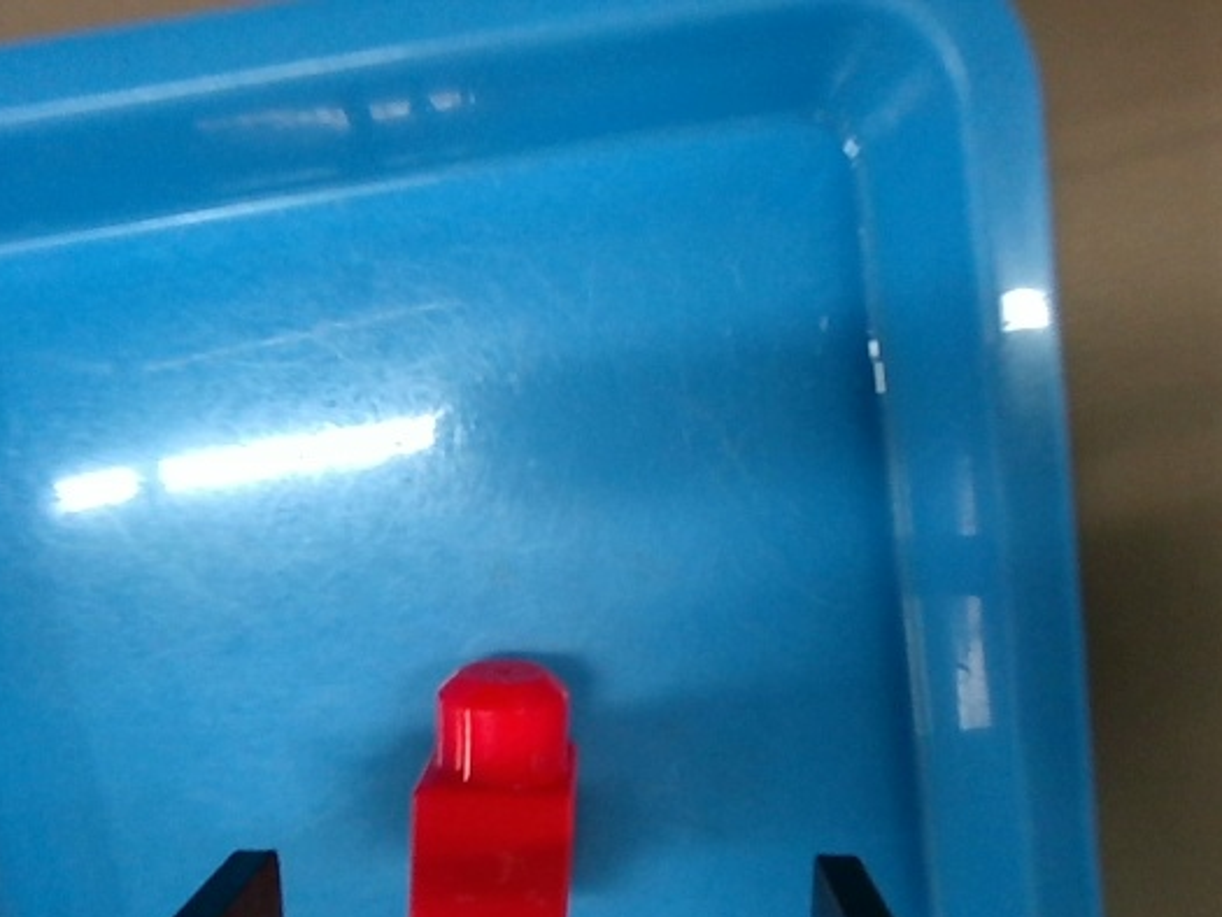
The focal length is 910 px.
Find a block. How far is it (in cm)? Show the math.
Position in the image: (494, 818)
Endpoints: (413, 811), (576, 819)
Size in the image = sqrt((576 - 413)^2 + (819 - 811)^2) = 163 px
Physical size: about 3.1 cm
Depth = focal length * physical size / size in the image = 910 * 3.1 / 163 = 17.3 cm
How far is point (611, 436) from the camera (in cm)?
19.2
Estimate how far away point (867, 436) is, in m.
0.192
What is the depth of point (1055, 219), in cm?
18.6
